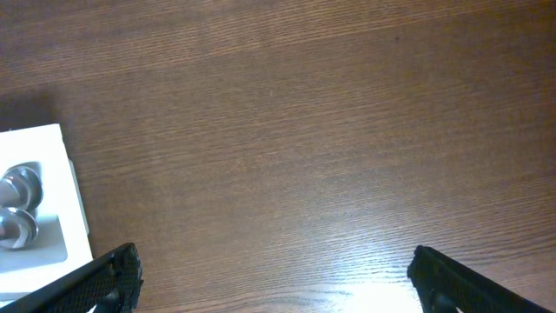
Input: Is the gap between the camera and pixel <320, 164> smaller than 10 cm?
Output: No
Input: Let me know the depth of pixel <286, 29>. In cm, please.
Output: 28.8 cm
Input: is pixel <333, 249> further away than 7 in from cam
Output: Yes
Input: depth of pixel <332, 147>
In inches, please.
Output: 11.6 in
